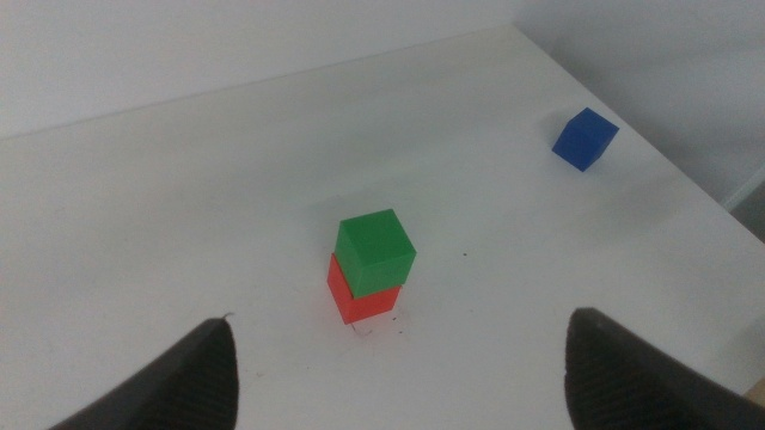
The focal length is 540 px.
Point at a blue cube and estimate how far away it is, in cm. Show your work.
Location: (588, 133)
Edges: (569, 162), (600, 116)
Span in pixels = sqrt((600 - 569)^2 + (162 - 116)^2) = 55 px
Real span: about 6.9 cm
Depth = focal length * real span / span in pixels = 540 * 6.9 / 55 = 67.7 cm
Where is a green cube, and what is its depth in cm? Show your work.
Location: (375, 251)
Edges: (364, 215), (386, 288)
Span in pixels = sqrt((386 - 364)^2 + (288 - 215)^2) = 76 px
Real span: about 6.8 cm
Depth = focal length * real span / span in pixels = 540 * 6.8 / 76 = 48.3 cm
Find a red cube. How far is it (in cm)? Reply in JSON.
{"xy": [360, 308], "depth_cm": 49.8}
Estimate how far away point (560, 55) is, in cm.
101.7
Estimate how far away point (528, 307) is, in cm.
56.7
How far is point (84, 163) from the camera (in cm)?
58.5
